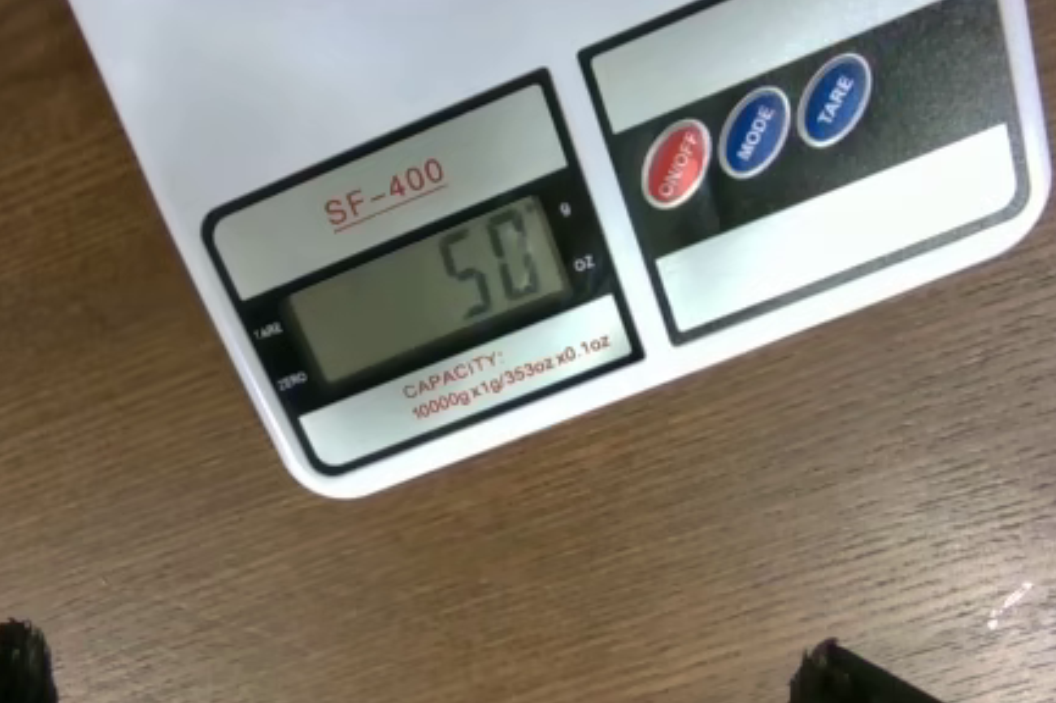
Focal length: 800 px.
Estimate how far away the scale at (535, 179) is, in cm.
14.9
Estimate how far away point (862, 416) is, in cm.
16.8
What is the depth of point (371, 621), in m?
0.181
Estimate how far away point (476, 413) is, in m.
0.156
